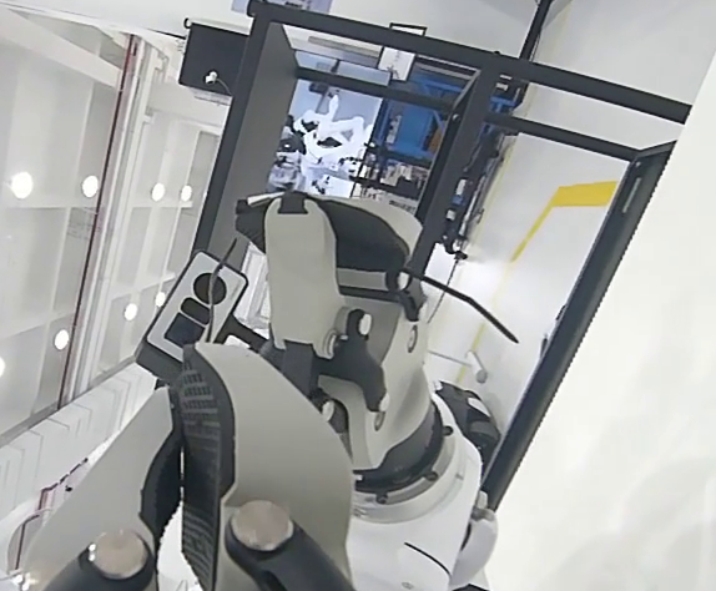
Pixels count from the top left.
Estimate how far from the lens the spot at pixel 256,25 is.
33.9 inches

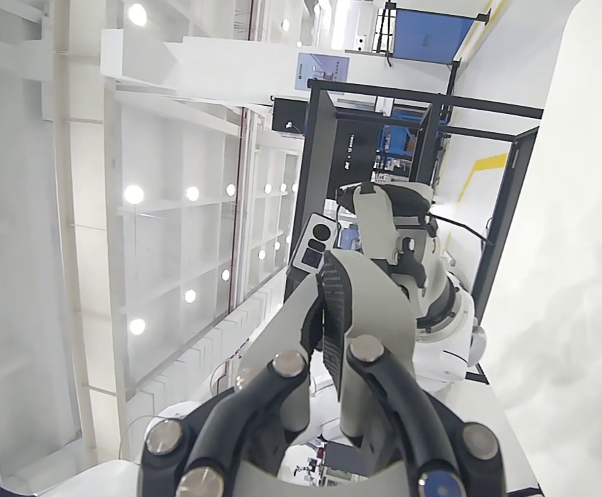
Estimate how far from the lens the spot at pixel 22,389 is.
113.3 inches

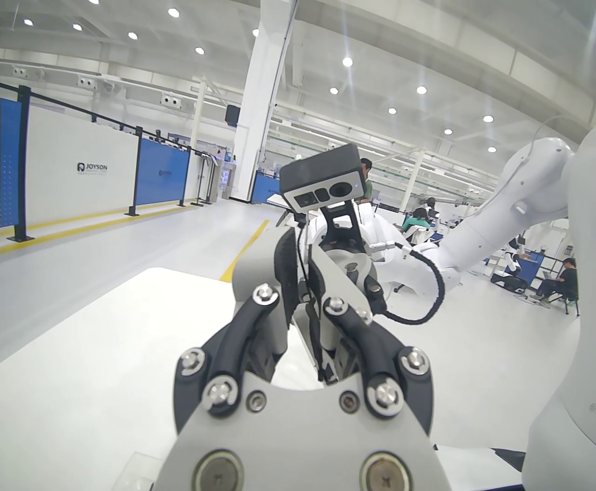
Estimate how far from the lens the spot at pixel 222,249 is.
110.7 inches

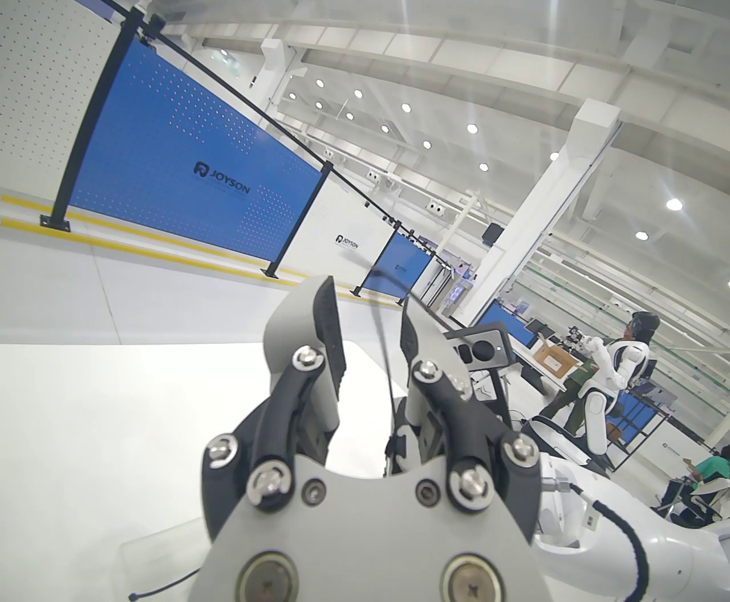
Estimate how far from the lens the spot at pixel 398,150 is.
228.0 inches

